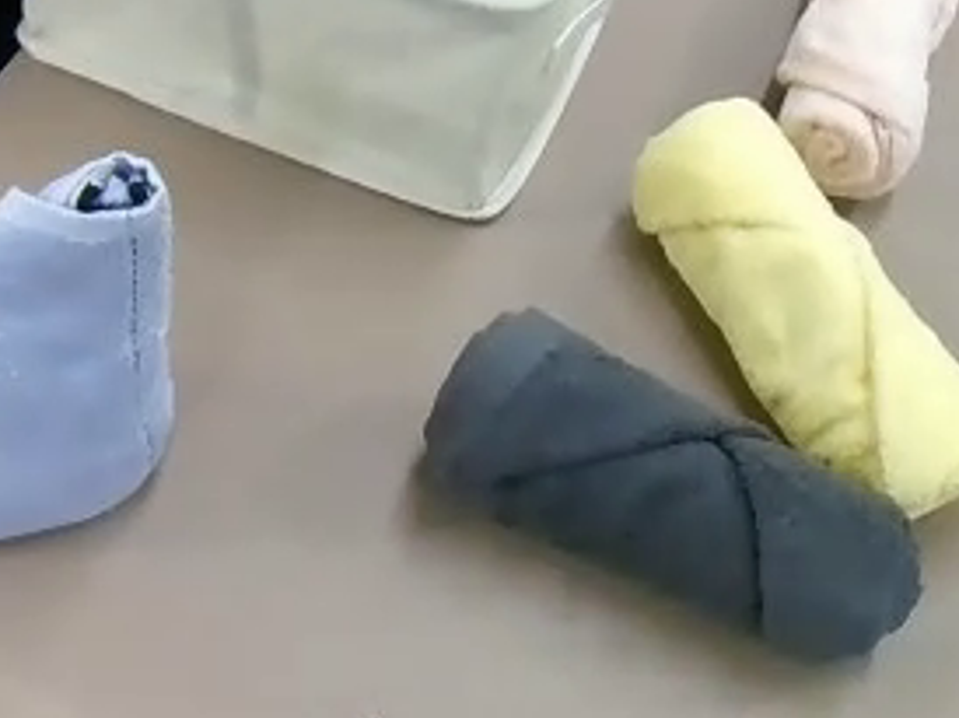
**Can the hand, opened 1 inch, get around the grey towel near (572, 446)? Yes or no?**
No

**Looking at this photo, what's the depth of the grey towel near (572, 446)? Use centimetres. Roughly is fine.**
48

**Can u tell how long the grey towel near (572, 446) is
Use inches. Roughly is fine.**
8

